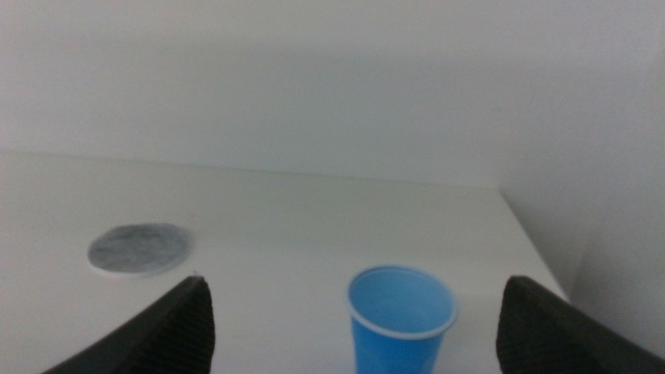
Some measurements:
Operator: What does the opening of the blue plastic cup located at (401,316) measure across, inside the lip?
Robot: about 65 millimetres
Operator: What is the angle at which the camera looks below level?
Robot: about 24 degrees
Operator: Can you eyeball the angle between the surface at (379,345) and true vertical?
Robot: about 12 degrees
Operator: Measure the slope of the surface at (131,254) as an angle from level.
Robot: about 2 degrees
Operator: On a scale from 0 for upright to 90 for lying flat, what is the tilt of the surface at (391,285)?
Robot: about 7 degrees
